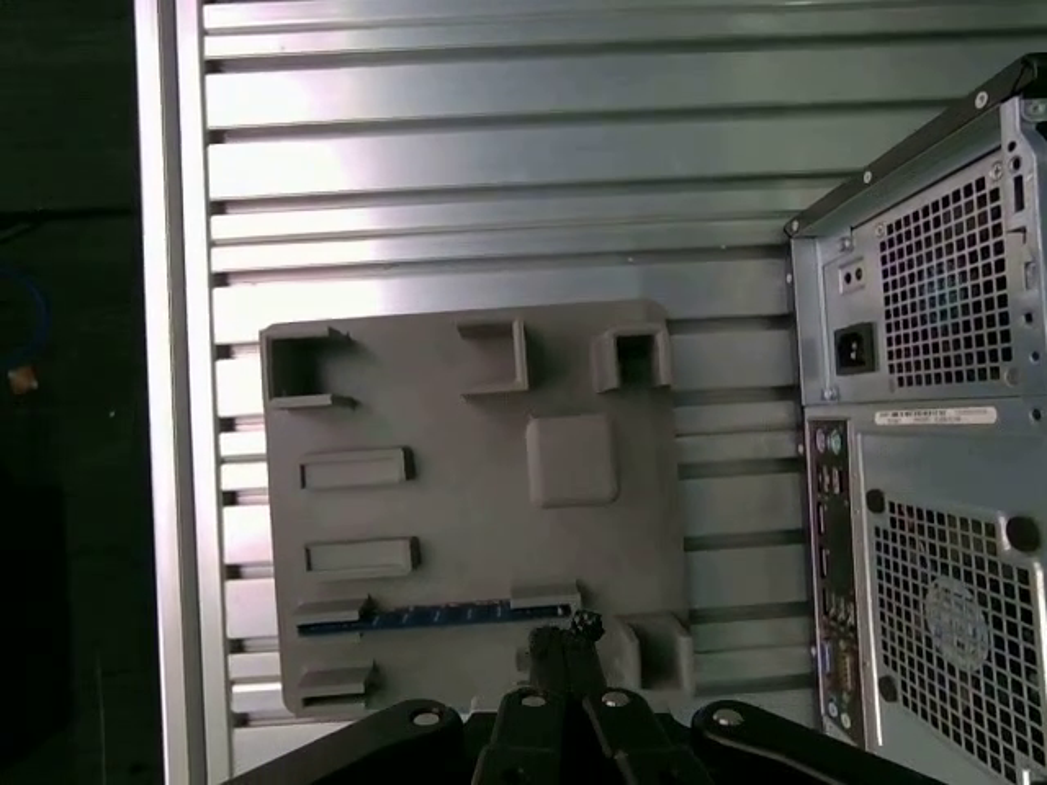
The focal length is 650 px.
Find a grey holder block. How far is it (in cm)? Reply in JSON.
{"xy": [630, 352], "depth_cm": 33.4}
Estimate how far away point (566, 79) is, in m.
0.358
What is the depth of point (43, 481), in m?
1.129
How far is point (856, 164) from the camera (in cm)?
36.0
